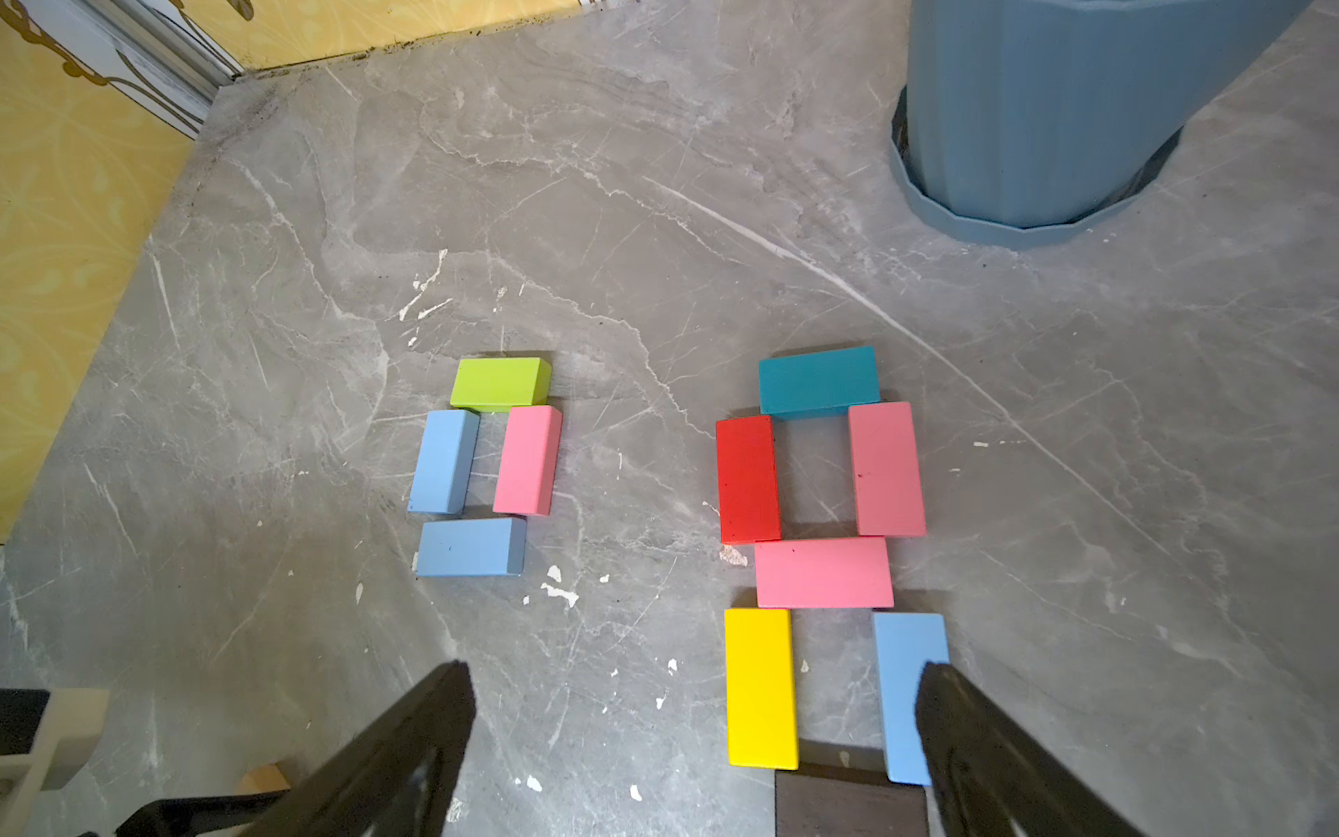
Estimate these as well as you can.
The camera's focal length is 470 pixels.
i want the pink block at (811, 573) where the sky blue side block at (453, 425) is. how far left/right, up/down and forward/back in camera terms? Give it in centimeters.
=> 20.2 cm to the left, then 6.3 cm up, then 7.5 cm forward
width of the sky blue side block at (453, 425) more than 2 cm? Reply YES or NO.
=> YES
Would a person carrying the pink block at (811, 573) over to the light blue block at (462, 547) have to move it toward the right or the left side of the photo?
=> left
